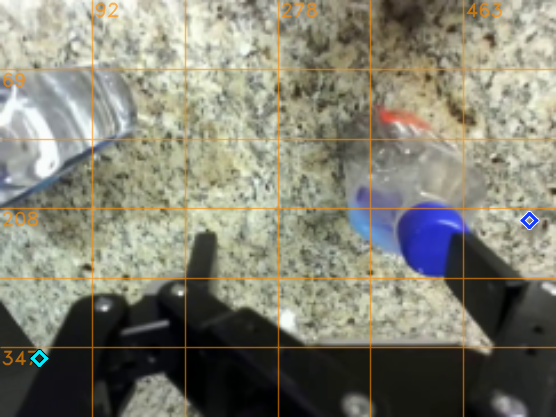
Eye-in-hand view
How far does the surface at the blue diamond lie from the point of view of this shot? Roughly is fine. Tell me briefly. The surface at the blue diamond sits about 37 cm away.
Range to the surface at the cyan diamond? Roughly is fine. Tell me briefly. 169 cm from the camera.
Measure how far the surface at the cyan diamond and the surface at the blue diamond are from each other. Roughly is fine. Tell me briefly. About 188 cm apart.
